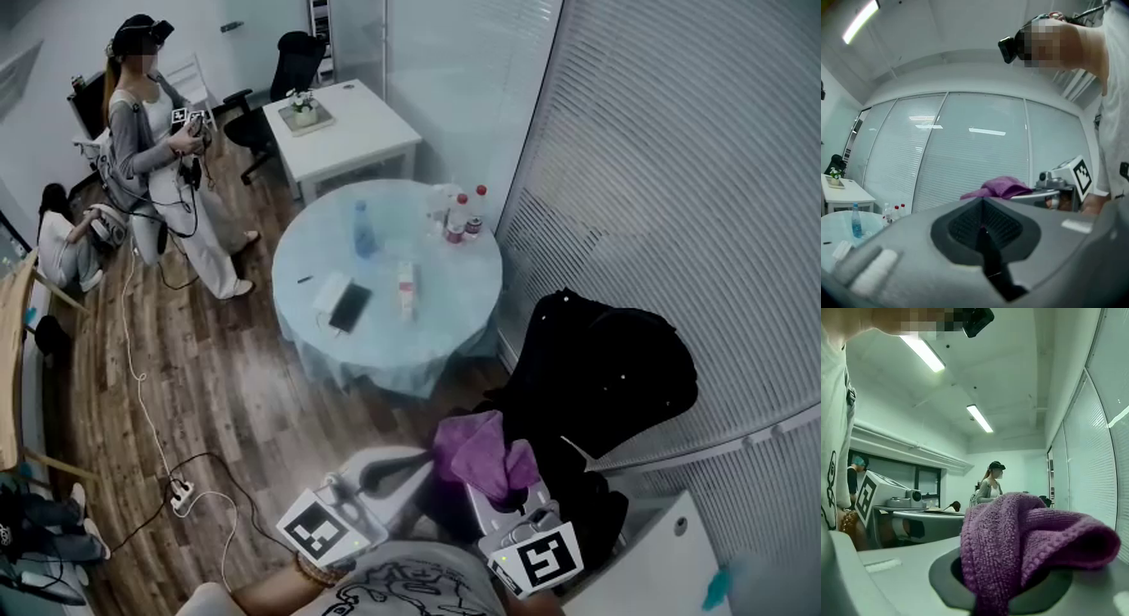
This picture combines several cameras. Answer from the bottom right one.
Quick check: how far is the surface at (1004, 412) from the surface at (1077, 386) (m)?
approximately 2.328 m
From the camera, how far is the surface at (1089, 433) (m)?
approximately 0.768 m
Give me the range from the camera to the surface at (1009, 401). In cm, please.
approximately 273.4 cm
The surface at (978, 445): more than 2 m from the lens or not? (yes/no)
yes
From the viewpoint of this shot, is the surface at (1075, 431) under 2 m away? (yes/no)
yes
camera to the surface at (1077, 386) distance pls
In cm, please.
approximately 83.8 cm
